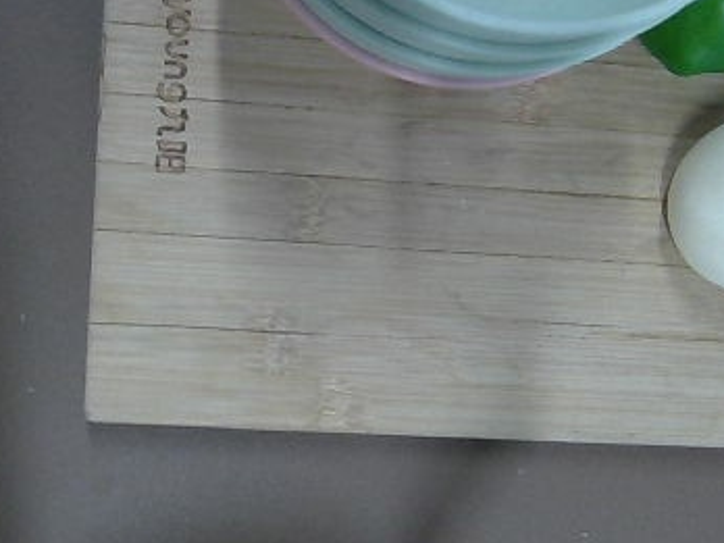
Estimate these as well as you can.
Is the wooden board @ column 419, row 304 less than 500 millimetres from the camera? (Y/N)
Y
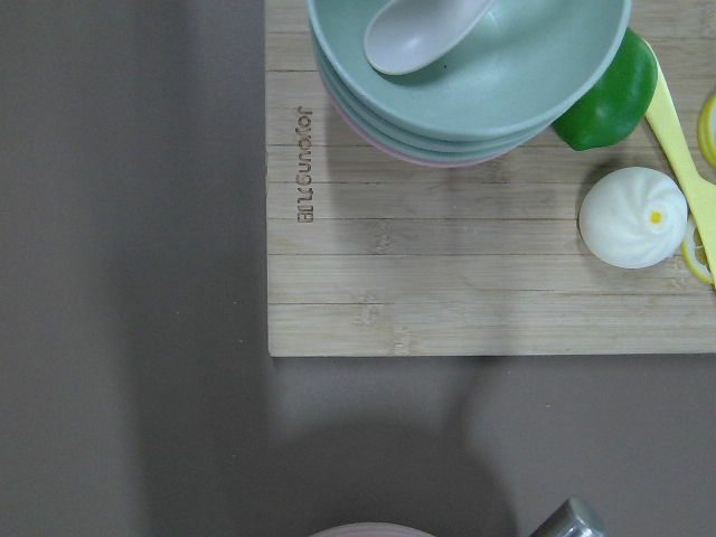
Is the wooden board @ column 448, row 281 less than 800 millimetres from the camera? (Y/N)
Y
